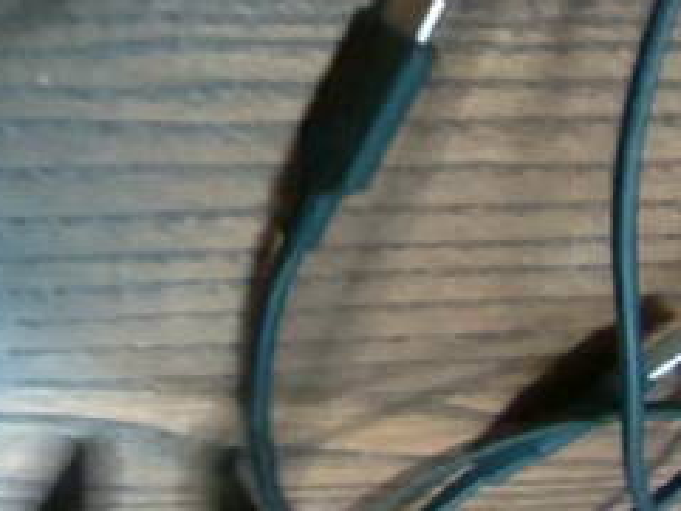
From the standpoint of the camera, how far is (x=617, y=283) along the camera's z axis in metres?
0.171

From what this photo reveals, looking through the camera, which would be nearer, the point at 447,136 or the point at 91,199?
the point at 91,199

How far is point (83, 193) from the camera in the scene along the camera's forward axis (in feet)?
0.419

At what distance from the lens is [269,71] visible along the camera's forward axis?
5.08 inches

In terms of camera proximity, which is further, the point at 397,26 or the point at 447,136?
the point at 447,136

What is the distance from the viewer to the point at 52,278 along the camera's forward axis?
134 millimetres

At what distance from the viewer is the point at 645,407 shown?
19.8cm

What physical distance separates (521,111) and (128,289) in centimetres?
6.8

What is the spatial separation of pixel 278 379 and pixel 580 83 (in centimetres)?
7.1

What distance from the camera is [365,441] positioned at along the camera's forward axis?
18.5 cm

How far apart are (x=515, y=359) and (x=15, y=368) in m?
0.096

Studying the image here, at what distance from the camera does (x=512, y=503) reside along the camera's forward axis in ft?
0.712

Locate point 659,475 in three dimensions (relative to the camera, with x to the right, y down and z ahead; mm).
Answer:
(71, 50, 233)

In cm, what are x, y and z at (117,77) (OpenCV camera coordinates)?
(-3.0, -2.4, 12.0)

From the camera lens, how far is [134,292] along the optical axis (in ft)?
0.465

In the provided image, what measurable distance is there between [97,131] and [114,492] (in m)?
0.074

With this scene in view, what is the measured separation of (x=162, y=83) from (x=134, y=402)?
0.059 metres

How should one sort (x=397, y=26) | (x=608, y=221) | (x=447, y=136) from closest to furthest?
(x=397, y=26)
(x=447, y=136)
(x=608, y=221)

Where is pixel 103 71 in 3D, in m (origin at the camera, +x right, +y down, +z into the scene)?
(-0.032, -0.024, 0.118)

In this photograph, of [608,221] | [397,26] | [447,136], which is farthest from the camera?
[608,221]

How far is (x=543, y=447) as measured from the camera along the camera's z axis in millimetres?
199

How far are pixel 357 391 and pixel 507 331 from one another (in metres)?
0.030

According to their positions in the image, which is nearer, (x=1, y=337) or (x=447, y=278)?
(x=1, y=337)
